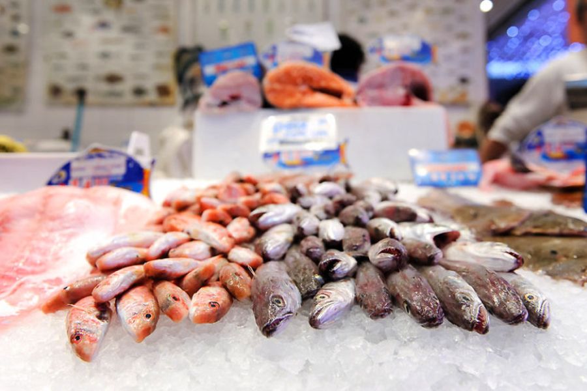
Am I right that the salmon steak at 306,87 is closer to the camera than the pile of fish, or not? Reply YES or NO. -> NO
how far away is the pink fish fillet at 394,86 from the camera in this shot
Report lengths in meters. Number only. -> 0.947
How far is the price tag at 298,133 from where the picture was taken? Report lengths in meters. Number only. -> 0.860
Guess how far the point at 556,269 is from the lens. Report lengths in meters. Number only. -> 0.528
